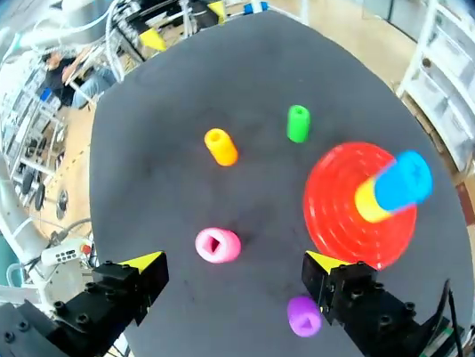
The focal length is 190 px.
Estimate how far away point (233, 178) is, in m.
0.262
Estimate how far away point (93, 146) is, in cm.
37.5
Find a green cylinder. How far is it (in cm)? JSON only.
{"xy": [298, 117], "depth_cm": 21.3}
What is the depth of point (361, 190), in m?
0.187
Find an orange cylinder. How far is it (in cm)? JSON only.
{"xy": [219, 143], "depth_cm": 22.1}
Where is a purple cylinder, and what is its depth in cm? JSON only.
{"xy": [303, 315], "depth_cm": 15.0}
